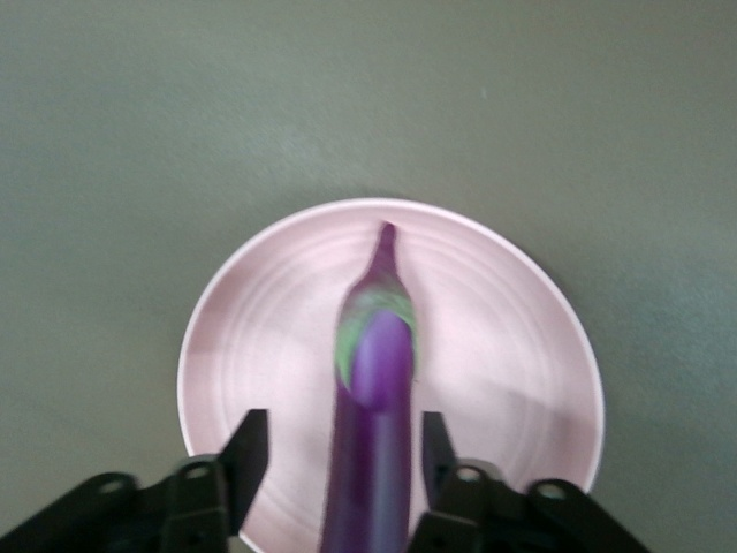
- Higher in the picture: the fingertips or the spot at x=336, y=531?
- the fingertips
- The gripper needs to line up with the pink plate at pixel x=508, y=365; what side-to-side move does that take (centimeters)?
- 7.4 cm to the right
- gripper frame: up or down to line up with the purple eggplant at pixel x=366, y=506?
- down
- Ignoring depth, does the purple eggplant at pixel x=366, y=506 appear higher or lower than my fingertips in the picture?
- lower
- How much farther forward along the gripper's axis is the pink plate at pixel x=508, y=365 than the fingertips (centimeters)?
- 4.7 cm
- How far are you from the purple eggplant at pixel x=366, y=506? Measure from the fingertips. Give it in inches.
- 1.2 in
